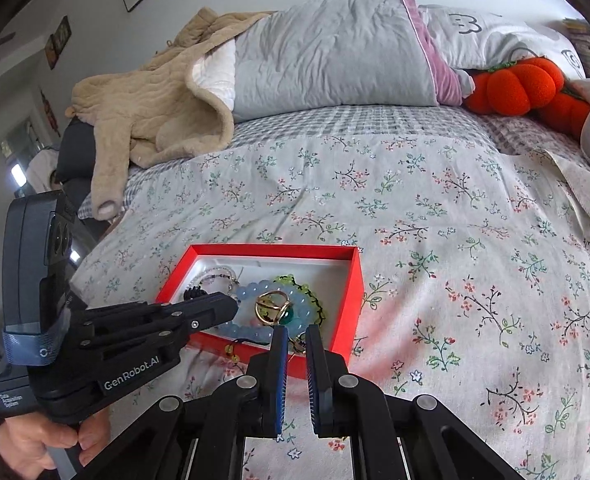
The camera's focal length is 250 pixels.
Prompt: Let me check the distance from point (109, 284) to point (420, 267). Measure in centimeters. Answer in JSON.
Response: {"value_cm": 46.1}

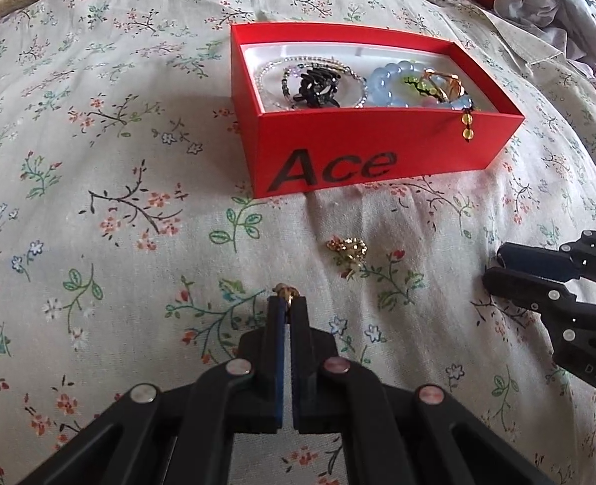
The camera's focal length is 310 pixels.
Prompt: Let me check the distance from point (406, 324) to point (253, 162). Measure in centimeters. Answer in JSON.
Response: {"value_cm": 10.6}

